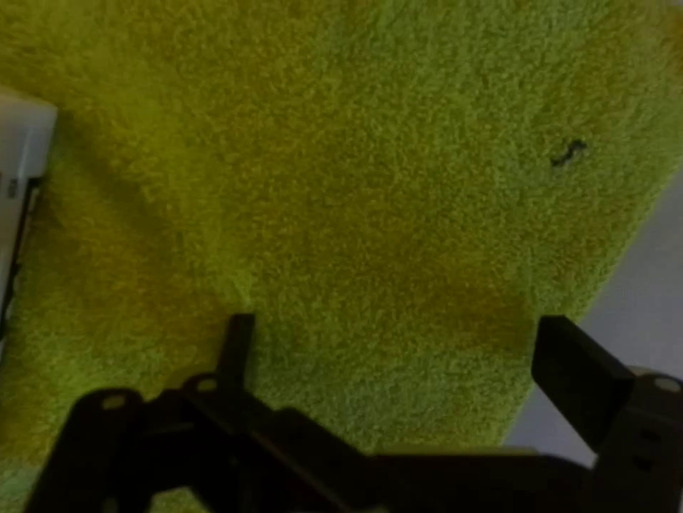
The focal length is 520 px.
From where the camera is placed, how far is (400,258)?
15.6 cm

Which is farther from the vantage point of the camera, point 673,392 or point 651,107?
point 651,107

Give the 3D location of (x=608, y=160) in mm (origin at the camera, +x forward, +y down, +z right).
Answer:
(156, -27, 76)

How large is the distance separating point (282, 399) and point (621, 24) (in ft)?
0.468

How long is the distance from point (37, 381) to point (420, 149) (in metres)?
0.133

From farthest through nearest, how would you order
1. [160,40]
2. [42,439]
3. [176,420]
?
[42,439], [160,40], [176,420]

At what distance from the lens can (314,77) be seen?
13.9 centimetres

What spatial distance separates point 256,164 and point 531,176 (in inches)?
3.09

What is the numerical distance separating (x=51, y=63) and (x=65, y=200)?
3.6 centimetres

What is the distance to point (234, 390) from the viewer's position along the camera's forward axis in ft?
0.367

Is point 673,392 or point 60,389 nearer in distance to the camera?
point 673,392

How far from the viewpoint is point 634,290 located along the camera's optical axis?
0.564 feet

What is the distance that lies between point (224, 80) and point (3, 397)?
4.59 inches

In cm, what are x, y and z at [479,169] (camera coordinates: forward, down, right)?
(15.2, -2.5, 3.9)

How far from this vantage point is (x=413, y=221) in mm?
153

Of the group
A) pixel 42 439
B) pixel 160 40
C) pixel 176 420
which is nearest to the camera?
pixel 176 420

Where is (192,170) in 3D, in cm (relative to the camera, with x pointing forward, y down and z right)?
(14.1, -2.4, -4.1)

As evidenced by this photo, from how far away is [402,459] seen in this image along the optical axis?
9.6 cm

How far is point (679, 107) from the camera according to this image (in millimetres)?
154

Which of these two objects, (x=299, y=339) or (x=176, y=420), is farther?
(x=299, y=339)

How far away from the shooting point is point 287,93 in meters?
0.139

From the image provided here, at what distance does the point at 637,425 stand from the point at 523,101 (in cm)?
8.8

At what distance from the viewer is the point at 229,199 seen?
5.71 inches
